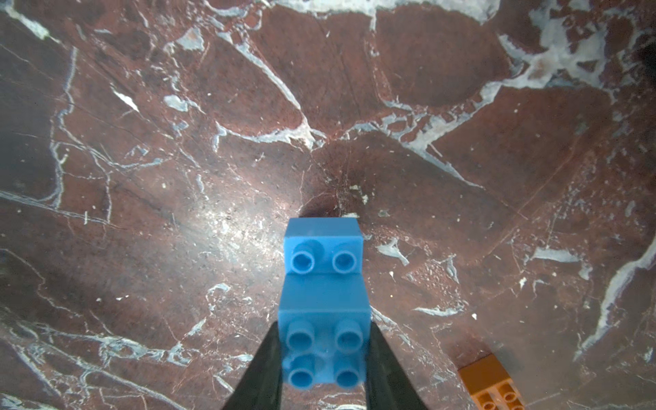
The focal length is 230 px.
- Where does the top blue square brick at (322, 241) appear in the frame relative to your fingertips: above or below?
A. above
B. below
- A. above
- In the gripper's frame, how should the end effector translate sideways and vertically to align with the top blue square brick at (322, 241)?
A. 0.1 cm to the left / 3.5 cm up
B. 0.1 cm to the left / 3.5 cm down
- A. 0.1 cm to the left / 3.5 cm up
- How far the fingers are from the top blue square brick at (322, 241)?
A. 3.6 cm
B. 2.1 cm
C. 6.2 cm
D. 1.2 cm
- A. 3.6 cm
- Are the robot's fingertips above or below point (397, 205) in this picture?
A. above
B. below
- B. below
